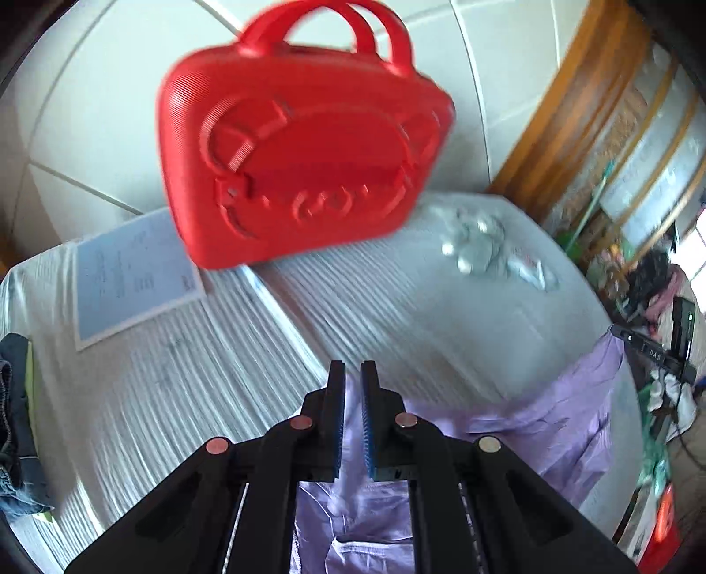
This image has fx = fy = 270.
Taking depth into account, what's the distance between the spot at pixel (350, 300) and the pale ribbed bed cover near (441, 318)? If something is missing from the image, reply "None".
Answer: 123 millimetres.
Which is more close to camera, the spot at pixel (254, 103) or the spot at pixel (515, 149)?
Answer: The spot at pixel (254, 103).
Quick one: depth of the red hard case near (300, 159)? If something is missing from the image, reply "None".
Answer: 204 millimetres.
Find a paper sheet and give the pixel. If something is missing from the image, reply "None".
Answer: (133, 274)
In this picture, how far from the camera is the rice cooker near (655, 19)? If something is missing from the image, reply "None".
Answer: None
